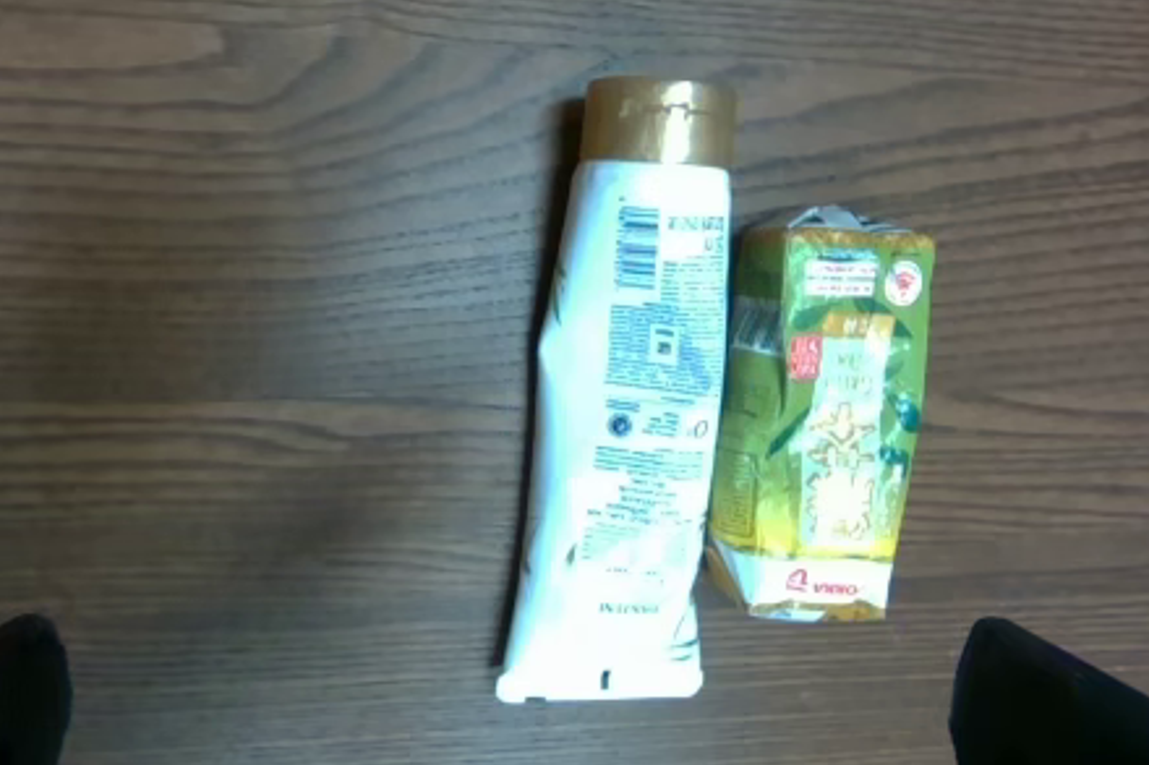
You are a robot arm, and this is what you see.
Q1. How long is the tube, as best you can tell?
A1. 20.4 centimetres

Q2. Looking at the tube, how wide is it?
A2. 5.8 centimetres

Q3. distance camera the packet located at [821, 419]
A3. 25.9 centimetres

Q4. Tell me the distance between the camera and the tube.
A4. 28.6 centimetres

